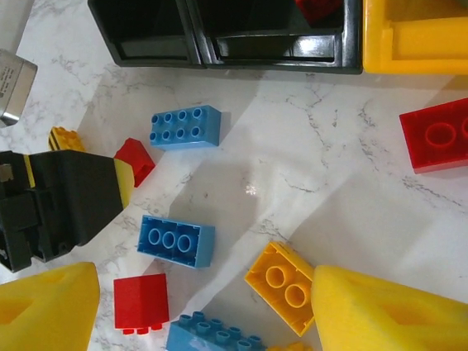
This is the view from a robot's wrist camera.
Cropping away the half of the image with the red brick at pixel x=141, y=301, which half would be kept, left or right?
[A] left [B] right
[B] right
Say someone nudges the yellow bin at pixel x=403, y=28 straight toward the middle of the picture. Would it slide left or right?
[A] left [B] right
[A] left
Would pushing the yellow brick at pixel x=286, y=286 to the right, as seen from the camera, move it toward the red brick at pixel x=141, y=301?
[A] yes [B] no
[B] no
